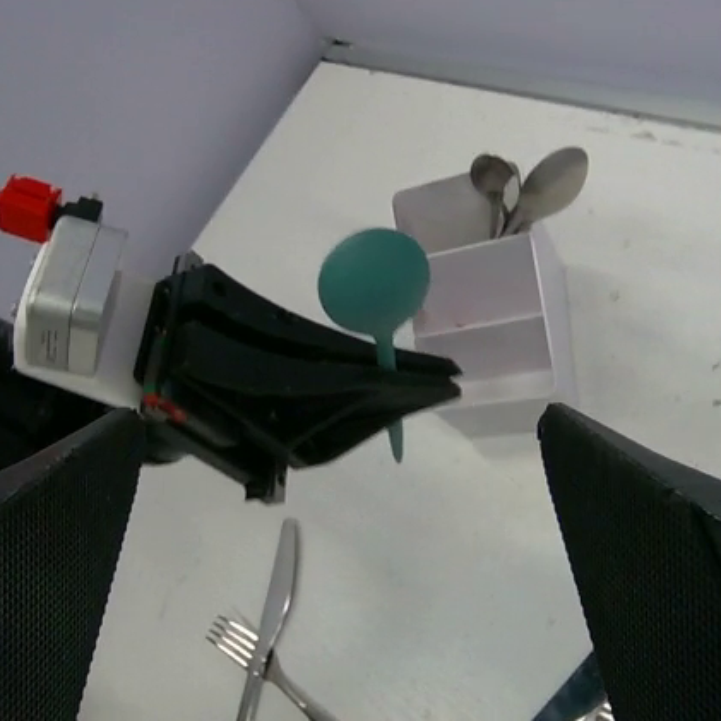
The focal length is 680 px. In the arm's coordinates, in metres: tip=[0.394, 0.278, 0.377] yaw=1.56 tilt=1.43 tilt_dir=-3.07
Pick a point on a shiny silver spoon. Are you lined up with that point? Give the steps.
Shiny silver spoon: at (554, 182)
Spot straight below the gripper: (624, 602)
Error right in the image ~ 0.028 m, after correcting for the viewing angle (in raw pixels, the point is left of the landing spot)
Error up in the image ~ 0.206 m
Image right, in the arm's axes = (cos(yaw), sin(yaw)) = (cos(1.56), sin(1.56)) = (0.011, 1.000)
Image up, in the arm's axes = (-sin(yaw), cos(yaw)) = (-1.000, 0.011)
Move = error right * image right + error up * image up = 0.028 * (0.011, 1.000) + 0.206 * (-1.000, 0.011) = (-0.206, 0.030) m
New position = tip + move = (0.394, 0.278) + (-0.206, 0.030) = (0.188, 0.308) m
Distance to move = sqrt((-0.206)**2 + 0.030**2) = 0.208 m
Lined up (within 0.02 m)? 0.208 >= 0.02, so no
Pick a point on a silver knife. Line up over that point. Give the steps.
Silver knife: at (285, 576)
Spot straight below the gripper: (624, 602)
Error right in the image ~ -0.254 m
Error up in the image ~ 0.034 m
Image right, in the arm's axes = (cos(yaw), sin(yaw)) = (cos(1.56), sin(1.56)) = (0.011, 1.000)
Image up, in the arm's axes = (-sin(yaw), cos(yaw)) = (-1.000, 0.011)
Move = error right * image right + error up * image up = -0.254 * (0.011, 1.000) + 0.034 * (-1.000, 0.011) = (-0.037, -0.254) m
New position = tip + move = (0.394, 0.278) + (-0.037, -0.254) = (0.357, 0.024) m
Distance to move = sqrt((-0.037)**2 + (-0.254)**2) = 0.257 m
Lined up already (within 0.02 m)? 0.257 >= 0.02, so no
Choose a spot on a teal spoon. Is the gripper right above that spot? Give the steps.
Teal spoon: at (375, 274)
Spot straight below the gripper: (624, 602)
Error right in the image ~ -0.021 m
Error up in the image ~ 0.075 m
Image right, in the arm's axes = (cos(yaw), sin(yaw)) = (cos(1.56), sin(1.56)) = (0.011, 1.000)
Image up, in the arm's axes = (-sin(yaw), cos(yaw)) = (-1.000, 0.011)
Move = error right * image right + error up * image up = -0.021 * (0.011, 1.000) + 0.075 * (-1.000, 0.011) = (-0.075, -0.020) m
New position = tip + move = (0.394, 0.278) + (-0.075, -0.020) = (0.319, 0.258) m
Distance to move = sqrt((-0.075)**2 + (-0.020)**2) = 0.078 m
Lined up (within 0.02 m)? 0.078 >= 0.02, so no
